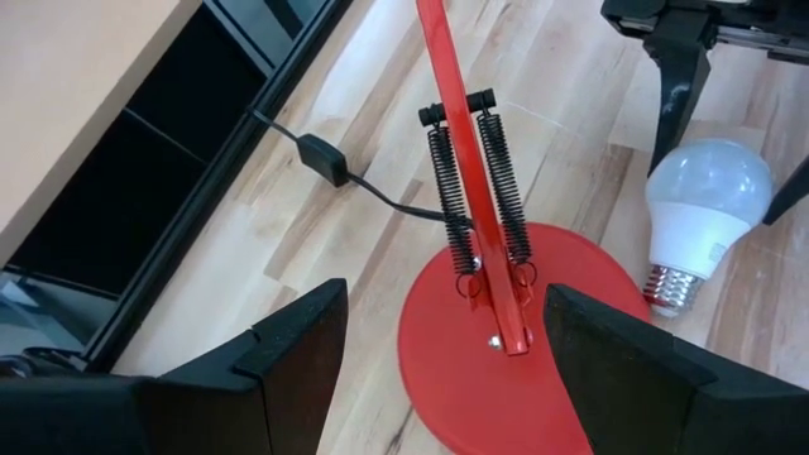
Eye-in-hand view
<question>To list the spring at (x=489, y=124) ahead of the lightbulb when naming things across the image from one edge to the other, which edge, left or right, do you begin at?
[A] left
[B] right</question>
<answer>A</answer>
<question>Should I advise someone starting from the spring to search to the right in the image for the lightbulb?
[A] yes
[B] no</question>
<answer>A</answer>
